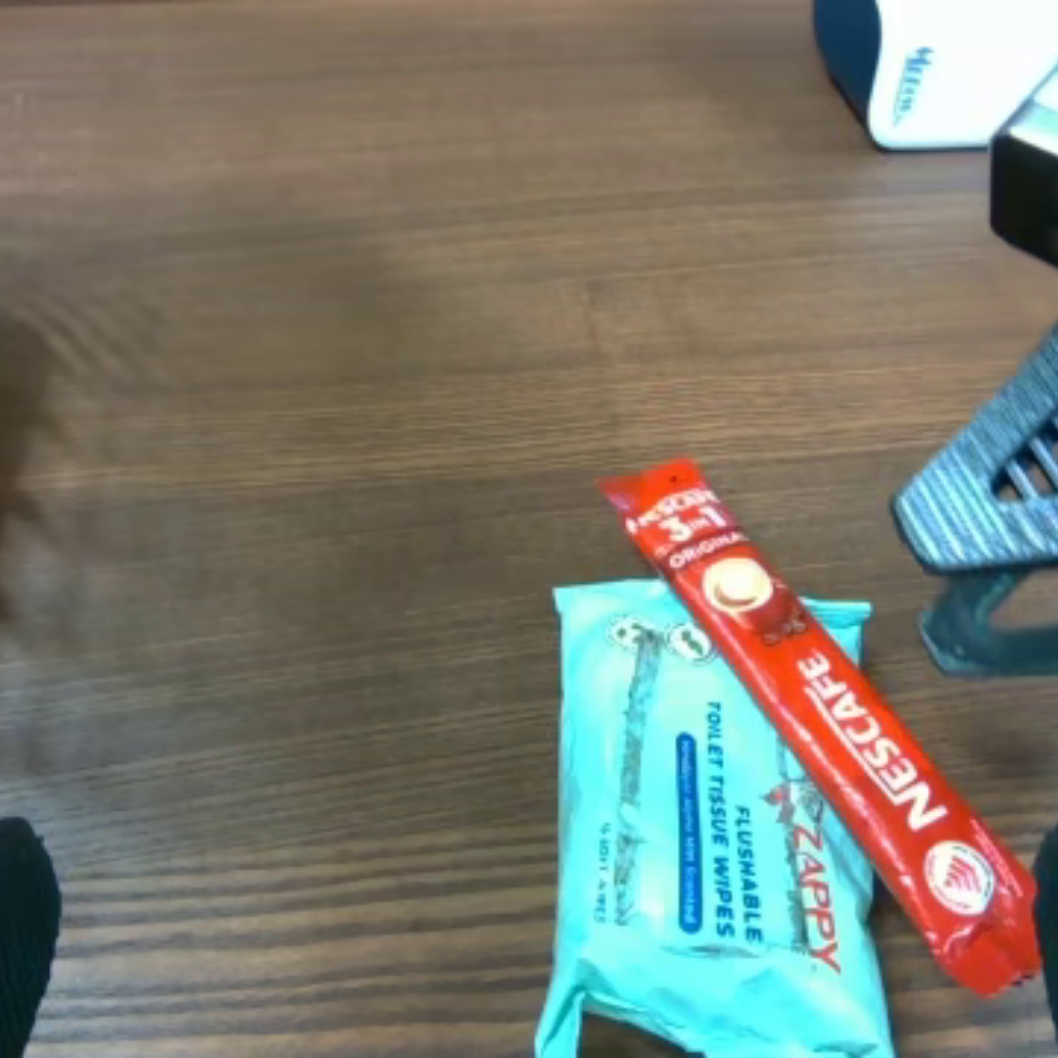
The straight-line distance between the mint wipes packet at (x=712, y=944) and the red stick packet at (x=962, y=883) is 0.055 m.
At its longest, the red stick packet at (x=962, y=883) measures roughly 0.151 m.
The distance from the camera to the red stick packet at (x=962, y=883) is 0.197 m.
